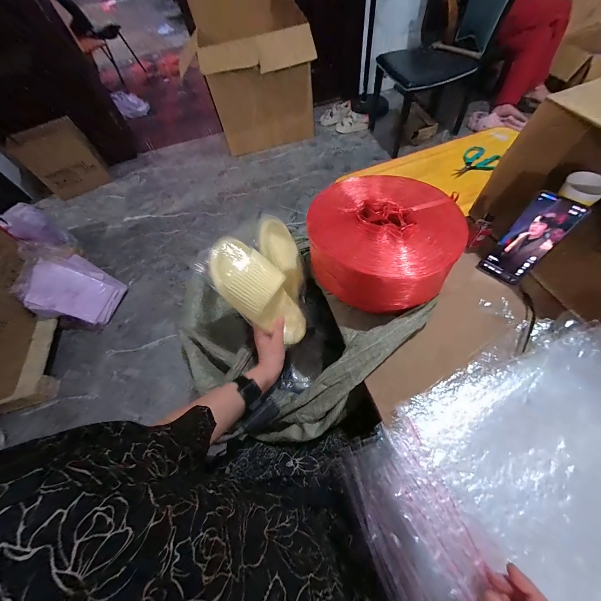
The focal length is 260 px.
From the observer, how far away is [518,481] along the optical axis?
35.4 centimetres

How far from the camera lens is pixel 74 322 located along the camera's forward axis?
126.2cm

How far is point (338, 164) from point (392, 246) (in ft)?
5.985

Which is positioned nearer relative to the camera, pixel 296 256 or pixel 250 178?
pixel 296 256

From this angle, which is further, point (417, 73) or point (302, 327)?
point (417, 73)

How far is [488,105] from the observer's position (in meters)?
1.986

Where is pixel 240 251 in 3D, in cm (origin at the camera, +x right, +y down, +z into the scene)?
(-11.0, -9.0, 47.3)

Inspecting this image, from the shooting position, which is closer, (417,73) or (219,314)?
(219,314)

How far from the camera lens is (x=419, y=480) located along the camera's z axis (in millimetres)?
365

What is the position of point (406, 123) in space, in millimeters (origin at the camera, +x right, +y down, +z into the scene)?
(729, -1223, 1774)

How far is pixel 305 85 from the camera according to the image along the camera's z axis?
188.3 cm

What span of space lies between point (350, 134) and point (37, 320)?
2351 millimetres

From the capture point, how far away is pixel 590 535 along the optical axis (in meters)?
0.324

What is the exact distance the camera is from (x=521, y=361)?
0.422 meters

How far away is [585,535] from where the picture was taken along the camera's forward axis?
1.064ft

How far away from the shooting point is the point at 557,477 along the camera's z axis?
352mm

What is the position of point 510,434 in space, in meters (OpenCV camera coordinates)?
(0.310, 0.198, 0.380)

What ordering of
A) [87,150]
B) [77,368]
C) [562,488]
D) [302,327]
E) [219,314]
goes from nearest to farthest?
[562,488], [302,327], [219,314], [77,368], [87,150]

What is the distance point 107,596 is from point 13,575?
43mm

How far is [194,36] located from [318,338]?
234.1 cm

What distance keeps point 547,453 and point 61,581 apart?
0.531 meters

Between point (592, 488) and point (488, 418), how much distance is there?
5.33 inches

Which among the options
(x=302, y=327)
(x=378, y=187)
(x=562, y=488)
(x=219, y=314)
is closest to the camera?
(x=562, y=488)
